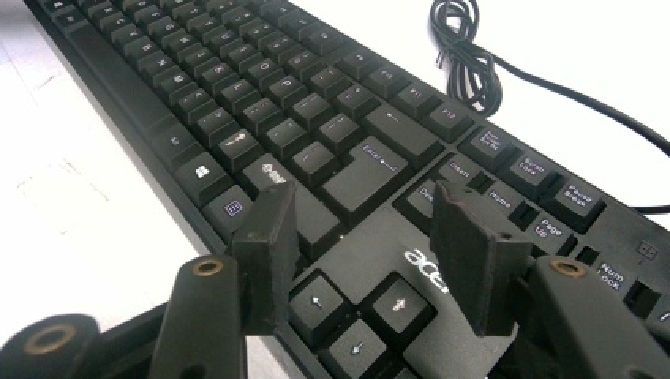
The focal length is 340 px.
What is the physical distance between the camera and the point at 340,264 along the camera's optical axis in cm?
12.0

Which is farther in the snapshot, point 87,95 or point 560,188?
point 87,95

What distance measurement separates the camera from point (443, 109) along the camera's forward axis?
15.5 centimetres

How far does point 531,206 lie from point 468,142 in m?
0.035

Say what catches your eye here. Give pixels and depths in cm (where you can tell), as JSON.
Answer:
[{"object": "keyboard", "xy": [261, 87], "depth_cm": 17.1}, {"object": "coiled cable", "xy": [465, 54]}]

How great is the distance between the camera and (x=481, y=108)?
0.584ft

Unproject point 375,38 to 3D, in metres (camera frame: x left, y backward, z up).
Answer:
(-0.027, -0.228, 0.100)

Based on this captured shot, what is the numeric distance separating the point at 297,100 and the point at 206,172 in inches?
2.19

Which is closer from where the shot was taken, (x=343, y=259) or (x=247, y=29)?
(x=343, y=259)

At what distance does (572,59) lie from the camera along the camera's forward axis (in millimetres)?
214

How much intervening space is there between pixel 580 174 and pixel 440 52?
108 mm

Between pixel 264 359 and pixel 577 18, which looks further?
pixel 577 18

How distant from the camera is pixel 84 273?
137mm

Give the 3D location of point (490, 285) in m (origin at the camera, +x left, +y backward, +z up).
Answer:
(-0.032, -0.070, -0.020)

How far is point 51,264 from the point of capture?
140 mm

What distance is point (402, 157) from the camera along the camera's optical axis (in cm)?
14.6

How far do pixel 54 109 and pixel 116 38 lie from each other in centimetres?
5.4

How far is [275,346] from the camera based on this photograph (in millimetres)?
119
